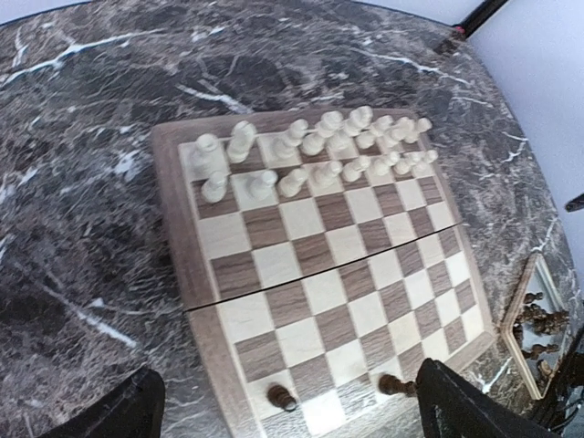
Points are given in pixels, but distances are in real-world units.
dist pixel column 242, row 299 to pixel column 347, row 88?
Close to 26.7 centimetres.

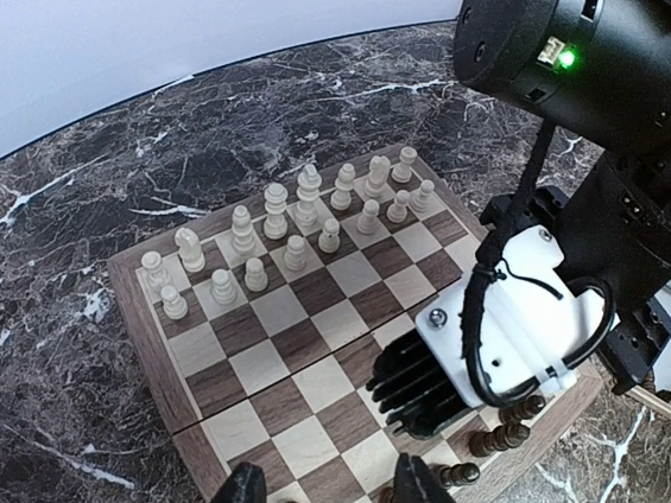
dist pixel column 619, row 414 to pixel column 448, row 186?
Close to 27.3 centimetres.

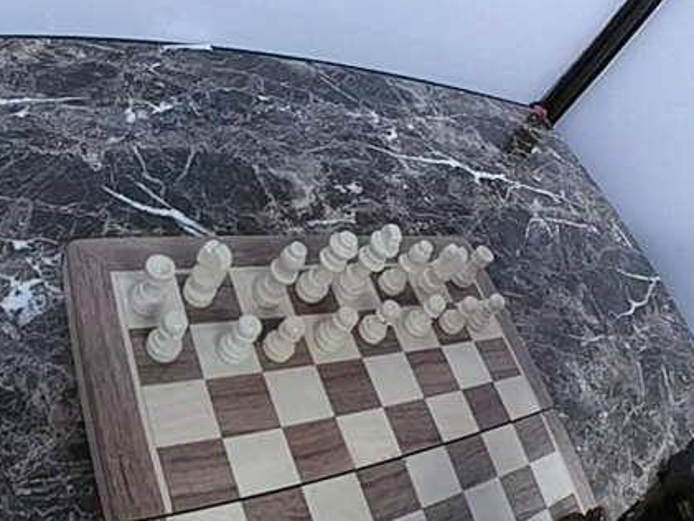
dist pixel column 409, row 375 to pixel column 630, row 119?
Close to 64.8 centimetres.

